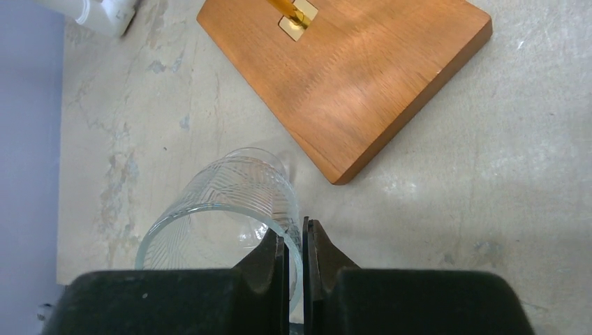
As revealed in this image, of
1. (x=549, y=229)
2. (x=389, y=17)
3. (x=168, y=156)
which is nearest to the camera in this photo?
(x=549, y=229)

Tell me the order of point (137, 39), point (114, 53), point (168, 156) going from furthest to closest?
1. point (114, 53)
2. point (137, 39)
3. point (168, 156)

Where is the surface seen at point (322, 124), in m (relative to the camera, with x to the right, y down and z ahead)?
(0.013, -0.030, 0.196)

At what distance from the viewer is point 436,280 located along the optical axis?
33 mm

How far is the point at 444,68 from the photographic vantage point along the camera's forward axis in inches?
6.27

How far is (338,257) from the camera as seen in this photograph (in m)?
0.10

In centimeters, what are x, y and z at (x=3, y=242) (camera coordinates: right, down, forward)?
(-44.2, 10.5, 44.4)

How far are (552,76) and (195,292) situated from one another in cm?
18.7

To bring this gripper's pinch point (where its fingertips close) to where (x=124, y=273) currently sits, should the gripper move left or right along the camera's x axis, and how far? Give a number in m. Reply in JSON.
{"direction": "left", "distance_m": 0.018}

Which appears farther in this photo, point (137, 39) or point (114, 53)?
point (114, 53)

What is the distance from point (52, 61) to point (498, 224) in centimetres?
69.5

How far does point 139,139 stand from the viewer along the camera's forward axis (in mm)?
359

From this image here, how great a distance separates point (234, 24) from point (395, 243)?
8.35 inches

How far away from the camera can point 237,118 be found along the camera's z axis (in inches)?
10.55

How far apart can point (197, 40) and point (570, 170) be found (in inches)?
12.51

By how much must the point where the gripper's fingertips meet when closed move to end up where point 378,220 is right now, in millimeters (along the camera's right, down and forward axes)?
(50, 4, 42)

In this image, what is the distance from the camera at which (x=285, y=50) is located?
218 mm

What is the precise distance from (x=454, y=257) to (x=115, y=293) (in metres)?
0.17

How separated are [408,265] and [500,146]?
83 mm

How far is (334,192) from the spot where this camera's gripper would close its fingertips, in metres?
0.07

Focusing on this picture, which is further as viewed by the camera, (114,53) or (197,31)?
(114,53)

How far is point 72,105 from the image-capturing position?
1.581 ft

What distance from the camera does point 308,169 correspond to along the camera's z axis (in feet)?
0.73

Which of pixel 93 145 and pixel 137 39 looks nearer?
pixel 137 39

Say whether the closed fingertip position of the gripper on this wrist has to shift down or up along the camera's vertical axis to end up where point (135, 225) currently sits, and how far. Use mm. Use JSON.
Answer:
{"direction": "down", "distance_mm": 37}

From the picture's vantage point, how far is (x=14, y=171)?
1.524ft

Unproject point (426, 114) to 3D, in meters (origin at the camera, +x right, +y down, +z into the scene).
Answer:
(0.074, -0.034, 0.179)
